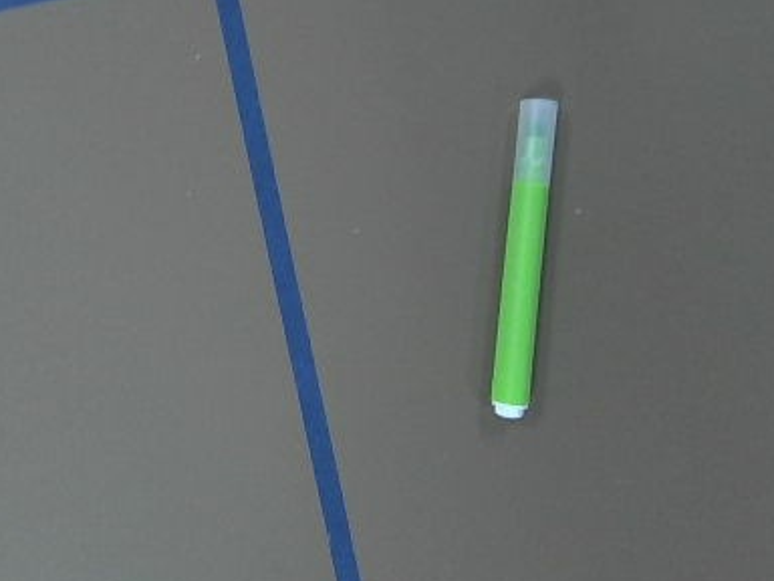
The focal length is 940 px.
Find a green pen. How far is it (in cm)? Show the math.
Location: (535, 136)
Endpoints: (508, 418), (539, 99)
Size in the image = √((539 - 508)² + (418 - 99)²) = 321 px
True size ≈ 13.5 cm
Depth = focal length · true size / size in the image = 940 · 13.5 / 321 = 39.5 cm
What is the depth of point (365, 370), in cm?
40.6
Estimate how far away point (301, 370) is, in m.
0.41
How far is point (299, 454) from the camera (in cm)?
40.6
